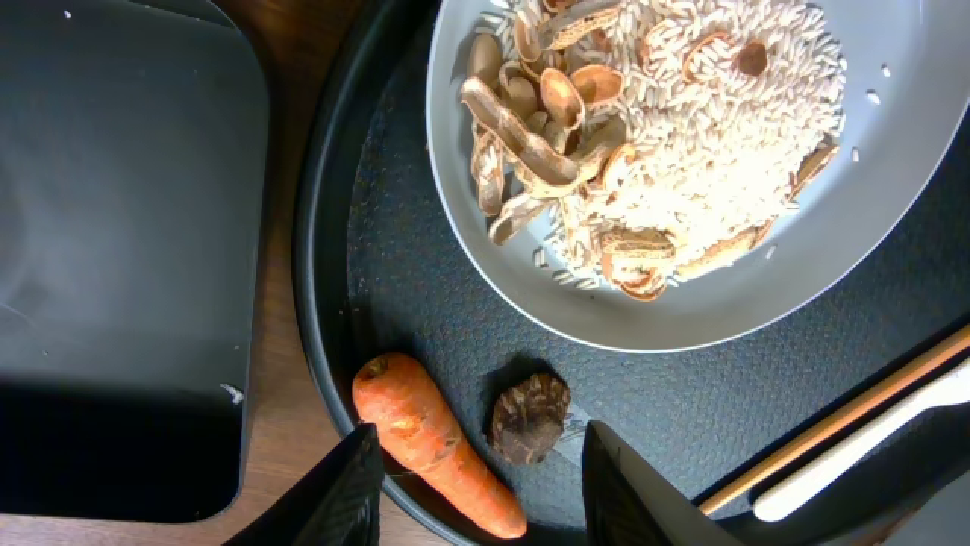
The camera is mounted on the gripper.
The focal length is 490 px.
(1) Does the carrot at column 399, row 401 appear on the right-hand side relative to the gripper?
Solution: no
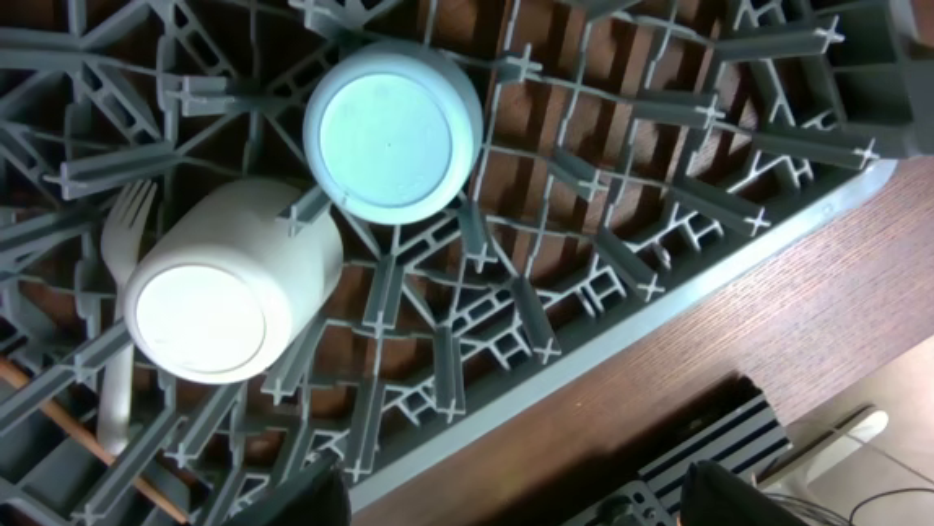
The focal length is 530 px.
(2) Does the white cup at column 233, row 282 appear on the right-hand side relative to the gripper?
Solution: no
